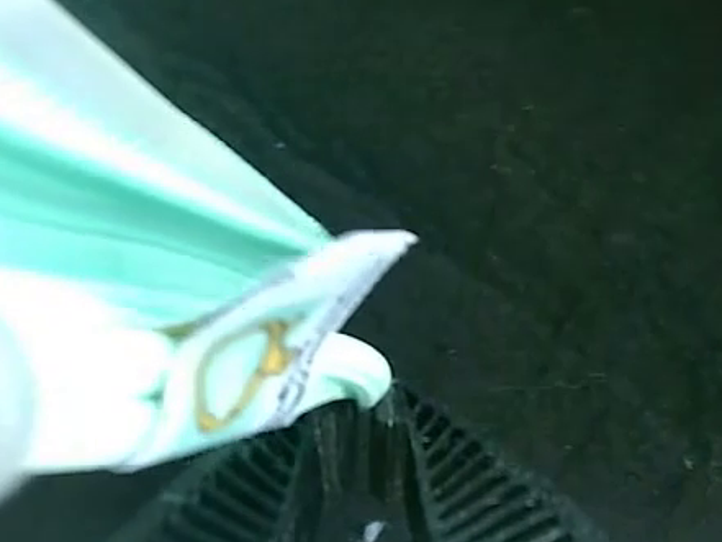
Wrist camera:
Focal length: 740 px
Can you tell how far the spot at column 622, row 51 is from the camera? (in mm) 209
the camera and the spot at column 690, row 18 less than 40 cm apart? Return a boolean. True
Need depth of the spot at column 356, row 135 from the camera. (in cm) 21.3
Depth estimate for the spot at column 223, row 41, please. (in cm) 22.4
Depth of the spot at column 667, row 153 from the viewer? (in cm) 20.1
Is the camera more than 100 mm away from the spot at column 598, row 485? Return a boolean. True
